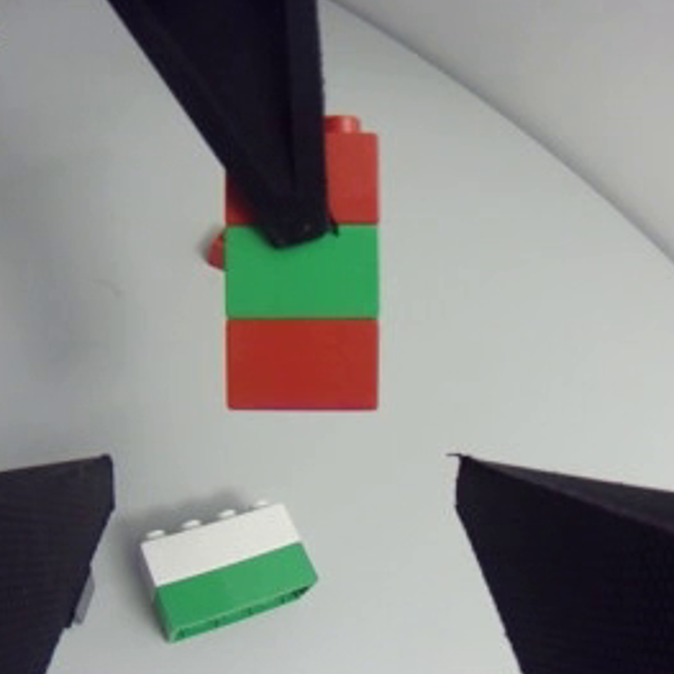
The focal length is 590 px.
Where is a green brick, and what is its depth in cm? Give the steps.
Pixel: (306, 283)
Opposite edges: (226, 271), (378, 271)
Size in pixels = 378 - 226 = 152 px
True size: about 3.1 cm
Depth = focal length * true size / size in pixels = 590 * 3.1 / 152 = 12.0 cm
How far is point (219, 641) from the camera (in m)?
0.22
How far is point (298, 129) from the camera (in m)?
0.10
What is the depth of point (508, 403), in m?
0.35
